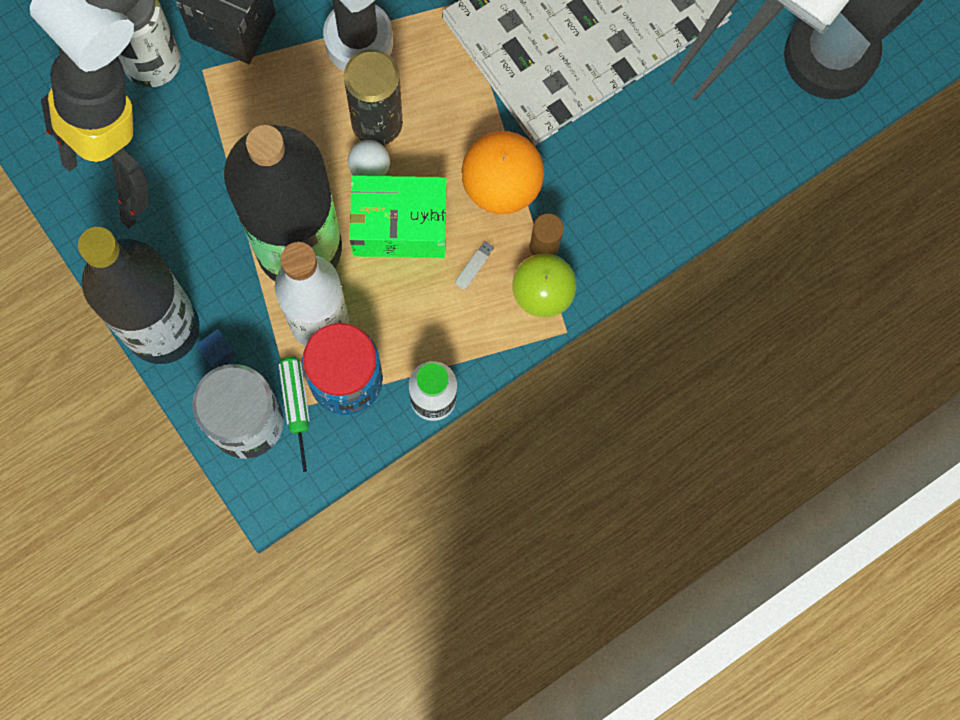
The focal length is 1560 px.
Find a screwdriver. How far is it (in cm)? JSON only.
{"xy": [295, 399], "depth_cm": 153.5}
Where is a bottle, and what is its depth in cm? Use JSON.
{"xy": [137, 297], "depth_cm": 135.8}
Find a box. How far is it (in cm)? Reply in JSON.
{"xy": [398, 216], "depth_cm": 153.0}
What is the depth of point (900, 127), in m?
2.294
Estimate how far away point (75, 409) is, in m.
2.181
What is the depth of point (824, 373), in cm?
221.6
